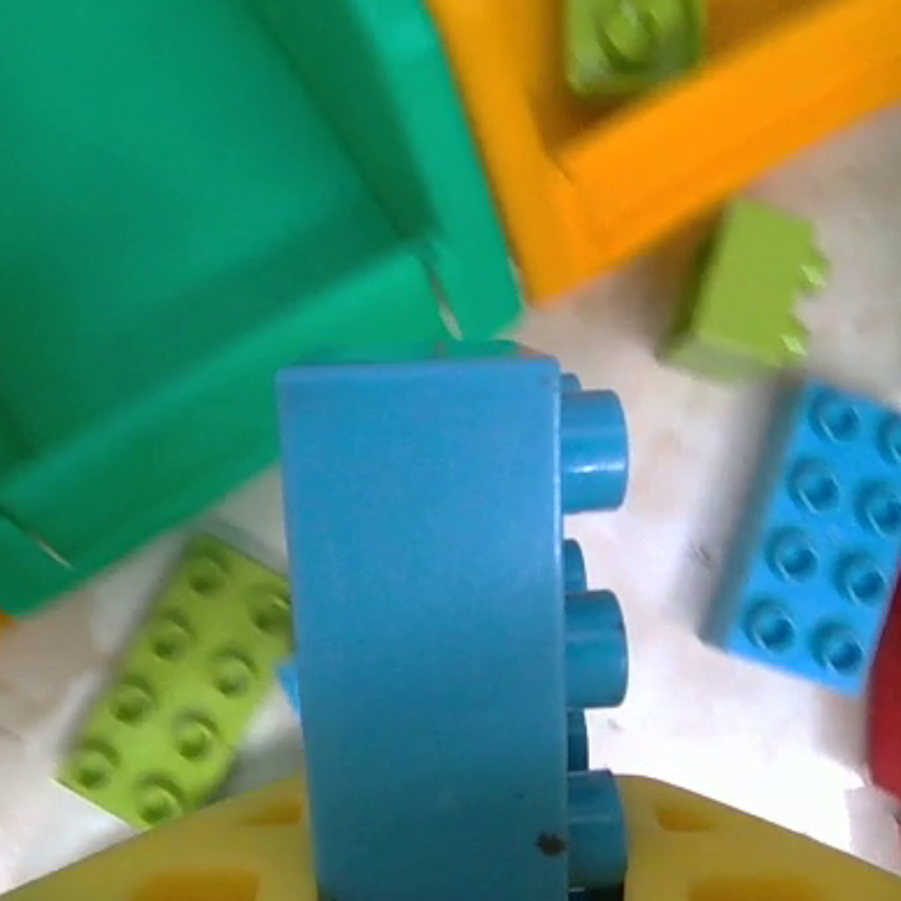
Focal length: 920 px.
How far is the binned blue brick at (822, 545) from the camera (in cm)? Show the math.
Physical size ≈ 6.2 cm
Edges: (780, 667), (872, 401)
Size in pixels = √((872 - 780)² + (667 - 401)²) = 281 px
Distance = focal length · physical size / size in pixels = 920 · 6.2 / 281 = 20.3 cm
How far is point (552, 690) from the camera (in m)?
0.069
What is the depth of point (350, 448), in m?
0.065
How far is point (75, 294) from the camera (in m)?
0.214
